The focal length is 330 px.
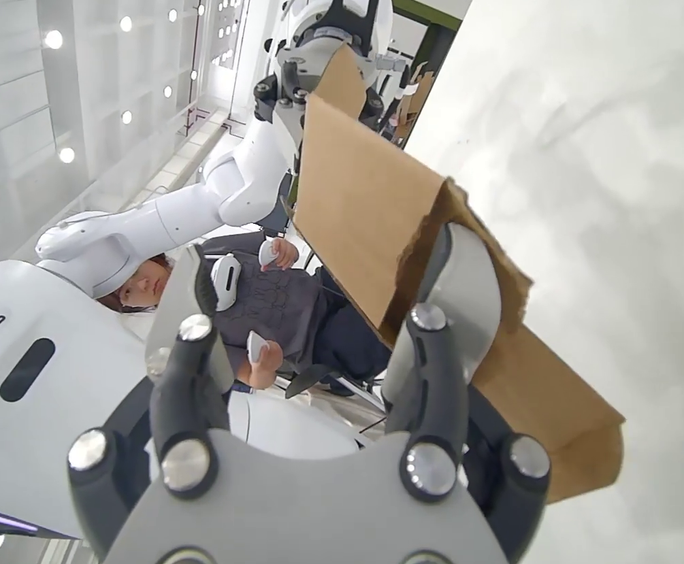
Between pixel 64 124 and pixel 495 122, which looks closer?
pixel 495 122

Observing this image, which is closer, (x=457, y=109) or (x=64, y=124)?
(x=457, y=109)

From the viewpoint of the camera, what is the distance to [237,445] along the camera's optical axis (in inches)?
2.52

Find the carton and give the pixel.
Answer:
(359,217)

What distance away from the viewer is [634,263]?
0.21 m

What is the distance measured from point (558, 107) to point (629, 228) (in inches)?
5.75

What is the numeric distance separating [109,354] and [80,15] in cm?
572.1

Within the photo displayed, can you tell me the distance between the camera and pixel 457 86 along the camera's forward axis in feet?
1.58

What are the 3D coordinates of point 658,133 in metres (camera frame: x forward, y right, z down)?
(0.202, 0.215, -0.098)

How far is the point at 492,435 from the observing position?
0.08 meters

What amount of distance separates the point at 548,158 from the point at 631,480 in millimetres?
255

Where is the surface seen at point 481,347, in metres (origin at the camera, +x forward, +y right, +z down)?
(0.086, 0.035, 0.016)

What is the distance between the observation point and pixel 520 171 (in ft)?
1.09

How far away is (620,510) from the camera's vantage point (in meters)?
0.20

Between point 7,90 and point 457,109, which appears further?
point 7,90

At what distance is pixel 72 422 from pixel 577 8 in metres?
0.66

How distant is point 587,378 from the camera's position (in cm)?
23.8

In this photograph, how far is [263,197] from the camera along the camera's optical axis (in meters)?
0.44
